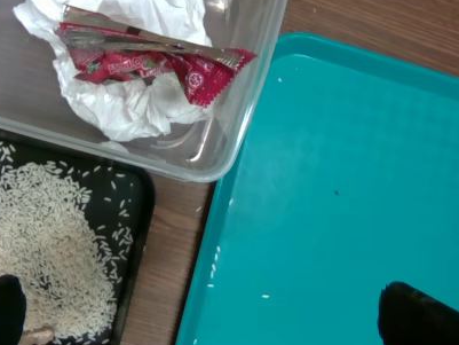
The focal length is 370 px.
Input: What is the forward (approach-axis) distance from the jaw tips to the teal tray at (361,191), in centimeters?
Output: 21.8 centimeters along the approach axis.
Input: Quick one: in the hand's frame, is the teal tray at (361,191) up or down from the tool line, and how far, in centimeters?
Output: The up/down offset of the teal tray at (361,191) from the tool axis, in the gripper frame, is 9.6 centimeters down.
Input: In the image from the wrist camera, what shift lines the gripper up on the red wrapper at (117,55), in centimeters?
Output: Move the gripper 5.9 centimeters to the left and 2.7 centimeters up.
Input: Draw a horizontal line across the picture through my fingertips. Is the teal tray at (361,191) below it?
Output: No.
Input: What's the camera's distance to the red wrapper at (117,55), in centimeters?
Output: It's roughly 25.7 centimeters from the lens.
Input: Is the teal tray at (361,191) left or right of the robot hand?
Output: My answer: right.
